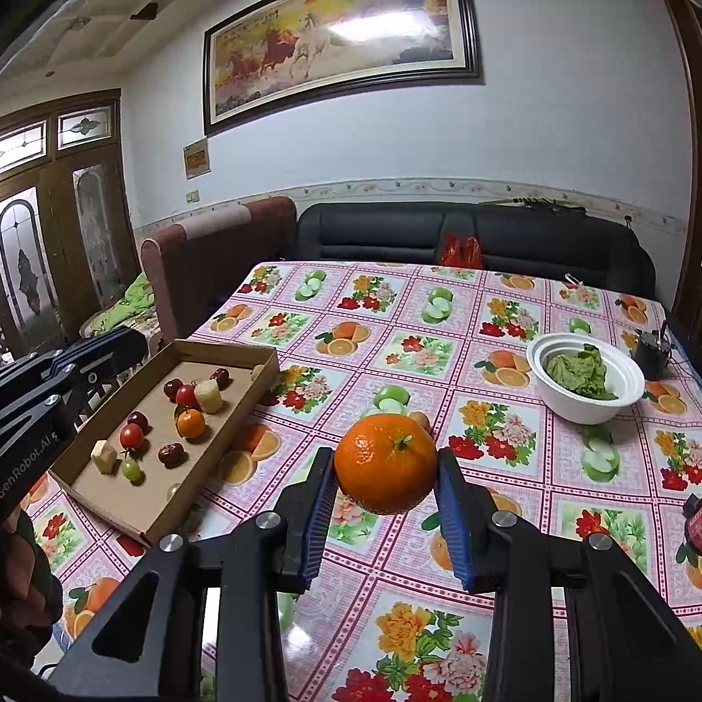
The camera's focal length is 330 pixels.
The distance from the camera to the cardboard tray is 243 mm.
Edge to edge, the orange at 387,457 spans 34 mm.
